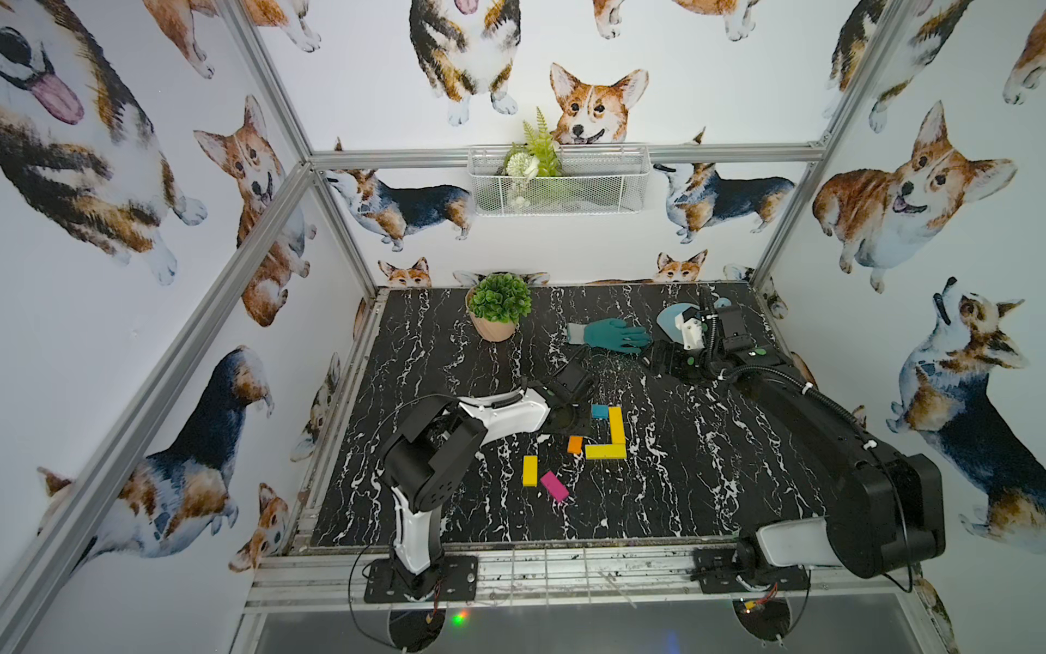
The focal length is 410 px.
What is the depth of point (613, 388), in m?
1.02
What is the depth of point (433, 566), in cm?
64.9
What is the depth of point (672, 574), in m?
0.77
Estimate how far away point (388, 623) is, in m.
0.71
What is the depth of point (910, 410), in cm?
76.7
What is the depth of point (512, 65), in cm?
82.1
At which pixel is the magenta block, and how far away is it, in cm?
(553, 484), 86.0 cm
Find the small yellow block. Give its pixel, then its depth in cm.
(529, 462), 88.6 cm
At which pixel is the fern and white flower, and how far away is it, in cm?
(533, 167), 83.1 cm
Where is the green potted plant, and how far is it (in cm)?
(496, 303), 97.7 cm
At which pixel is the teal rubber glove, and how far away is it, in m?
(616, 333), 1.114 m
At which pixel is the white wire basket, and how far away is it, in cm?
(593, 179), 86.0 cm
